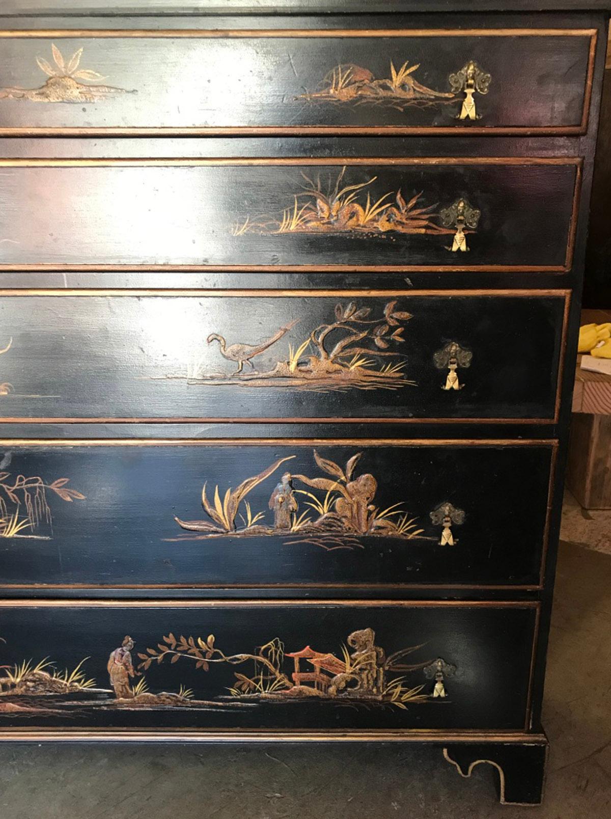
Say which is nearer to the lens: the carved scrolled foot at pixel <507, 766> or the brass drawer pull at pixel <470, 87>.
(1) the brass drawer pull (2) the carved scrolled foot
1
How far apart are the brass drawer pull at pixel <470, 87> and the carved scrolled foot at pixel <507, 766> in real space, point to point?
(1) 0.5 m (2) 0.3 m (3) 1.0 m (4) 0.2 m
3
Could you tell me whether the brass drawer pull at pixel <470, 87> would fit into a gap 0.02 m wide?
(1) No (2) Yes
1
